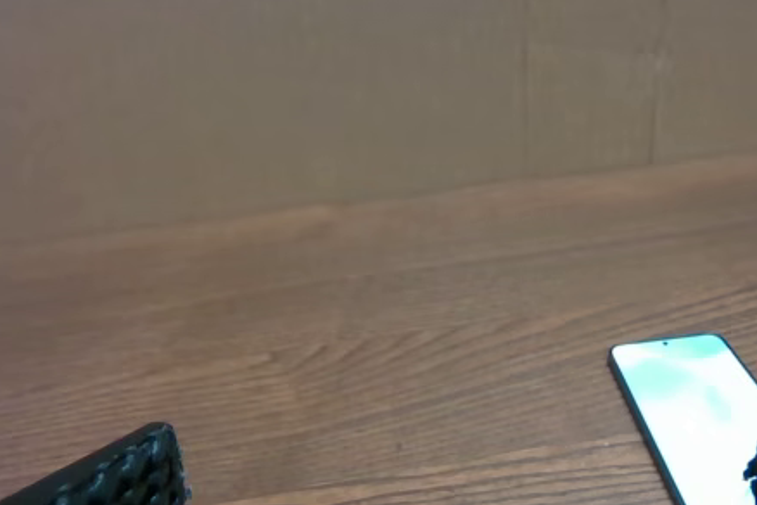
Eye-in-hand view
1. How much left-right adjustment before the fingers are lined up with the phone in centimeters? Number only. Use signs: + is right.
+14
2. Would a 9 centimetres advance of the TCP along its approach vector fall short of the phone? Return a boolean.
True
